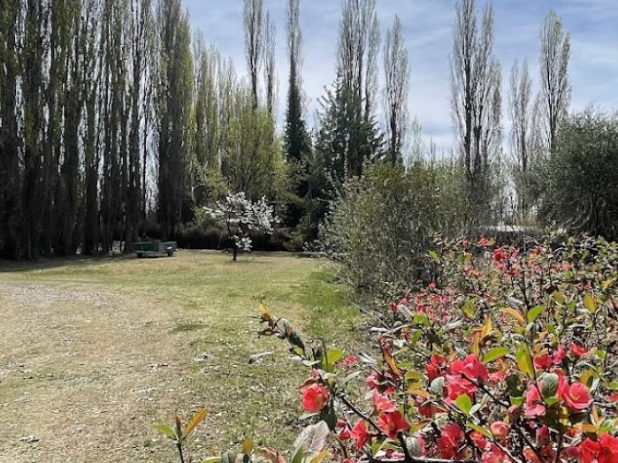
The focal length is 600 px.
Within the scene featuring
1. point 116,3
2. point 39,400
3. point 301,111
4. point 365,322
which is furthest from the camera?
point 301,111

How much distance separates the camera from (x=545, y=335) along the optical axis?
157 centimetres

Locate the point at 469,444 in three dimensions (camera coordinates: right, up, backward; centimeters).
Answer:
(30, -39, -107)

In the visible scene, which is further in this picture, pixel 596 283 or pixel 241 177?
pixel 241 177

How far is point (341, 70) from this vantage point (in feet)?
92.2

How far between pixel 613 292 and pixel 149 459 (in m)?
2.46

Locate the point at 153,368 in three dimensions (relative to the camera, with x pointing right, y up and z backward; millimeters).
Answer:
(-1205, -1094, -4931)

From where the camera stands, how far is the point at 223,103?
30.4m

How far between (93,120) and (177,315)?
14.6 m

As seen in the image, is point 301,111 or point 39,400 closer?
point 39,400

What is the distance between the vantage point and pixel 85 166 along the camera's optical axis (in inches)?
777

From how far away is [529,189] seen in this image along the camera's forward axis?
60.6 feet

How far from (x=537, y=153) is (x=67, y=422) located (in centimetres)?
2019

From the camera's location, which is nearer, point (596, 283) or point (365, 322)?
point (596, 283)

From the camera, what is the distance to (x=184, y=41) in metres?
24.9

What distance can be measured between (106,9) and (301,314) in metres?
17.2

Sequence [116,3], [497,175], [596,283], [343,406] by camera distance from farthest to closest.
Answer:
[116,3]
[497,175]
[596,283]
[343,406]

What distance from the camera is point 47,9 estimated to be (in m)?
17.7

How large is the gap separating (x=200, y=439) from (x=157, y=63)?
22.3 m

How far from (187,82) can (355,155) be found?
7.72 metres

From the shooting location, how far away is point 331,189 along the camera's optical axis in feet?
85.9

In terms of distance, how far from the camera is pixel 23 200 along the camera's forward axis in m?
17.1

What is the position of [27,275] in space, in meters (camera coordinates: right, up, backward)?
(-5.57, -0.88, -12.76)
